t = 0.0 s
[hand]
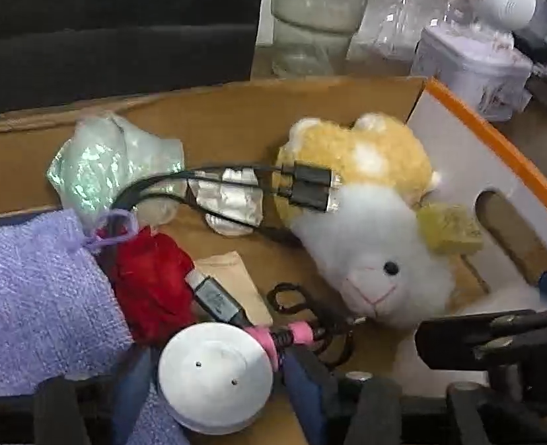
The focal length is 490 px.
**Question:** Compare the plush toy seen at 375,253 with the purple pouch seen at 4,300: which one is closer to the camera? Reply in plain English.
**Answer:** The purple pouch is closest.

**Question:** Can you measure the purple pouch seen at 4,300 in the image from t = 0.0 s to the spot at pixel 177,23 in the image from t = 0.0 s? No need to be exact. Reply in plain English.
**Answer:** Close to 23 centimeters.

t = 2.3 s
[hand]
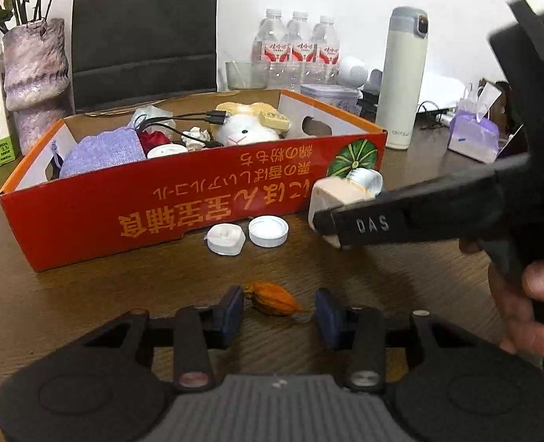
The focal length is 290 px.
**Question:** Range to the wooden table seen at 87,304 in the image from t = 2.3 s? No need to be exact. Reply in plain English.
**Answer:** That's 16 centimeters.

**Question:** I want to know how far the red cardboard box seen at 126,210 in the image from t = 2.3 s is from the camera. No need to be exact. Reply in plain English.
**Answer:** I'd say 18 centimeters.

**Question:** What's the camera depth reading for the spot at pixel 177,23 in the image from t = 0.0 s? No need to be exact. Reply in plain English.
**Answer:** It's about 32 centimeters away.

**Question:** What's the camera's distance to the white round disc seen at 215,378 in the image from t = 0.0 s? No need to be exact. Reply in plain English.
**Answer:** It's about 16 centimeters away.

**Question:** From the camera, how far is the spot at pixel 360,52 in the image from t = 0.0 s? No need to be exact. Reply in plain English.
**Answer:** Roughly 47 centimeters from the viewpoint.

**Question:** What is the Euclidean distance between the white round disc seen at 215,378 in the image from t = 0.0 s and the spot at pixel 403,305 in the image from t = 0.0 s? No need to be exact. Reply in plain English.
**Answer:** Somewhere around 9 centimeters.

